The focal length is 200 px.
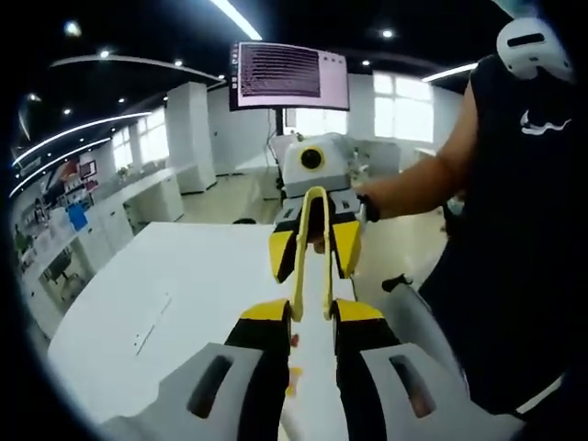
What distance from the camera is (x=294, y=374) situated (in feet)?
1.025

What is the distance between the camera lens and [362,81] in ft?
11.653

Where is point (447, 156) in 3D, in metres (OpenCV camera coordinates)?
(0.263, -0.116, 0.281)

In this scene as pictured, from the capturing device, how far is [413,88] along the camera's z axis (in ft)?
11.263

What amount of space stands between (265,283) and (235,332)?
1.739 ft

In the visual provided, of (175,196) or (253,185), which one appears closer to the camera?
(175,196)

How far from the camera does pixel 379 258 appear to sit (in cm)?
185.6

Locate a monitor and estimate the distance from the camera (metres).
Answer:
(288, 75), 0.694 metres

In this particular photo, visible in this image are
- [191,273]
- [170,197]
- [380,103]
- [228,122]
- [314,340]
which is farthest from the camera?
[228,122]

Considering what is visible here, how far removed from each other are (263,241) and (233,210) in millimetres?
2333

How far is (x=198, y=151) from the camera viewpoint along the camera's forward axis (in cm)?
366.8

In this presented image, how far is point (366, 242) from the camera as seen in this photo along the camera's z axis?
2131 millimetres

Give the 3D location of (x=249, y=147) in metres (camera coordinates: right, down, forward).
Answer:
(-1.439, -1.755, 4.436)

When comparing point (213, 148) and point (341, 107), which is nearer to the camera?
point (341, 107)

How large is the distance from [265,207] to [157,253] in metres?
2.270

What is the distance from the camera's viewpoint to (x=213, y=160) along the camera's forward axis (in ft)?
15.027

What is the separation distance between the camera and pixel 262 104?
2.282ft

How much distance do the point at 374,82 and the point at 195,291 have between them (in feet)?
16.190
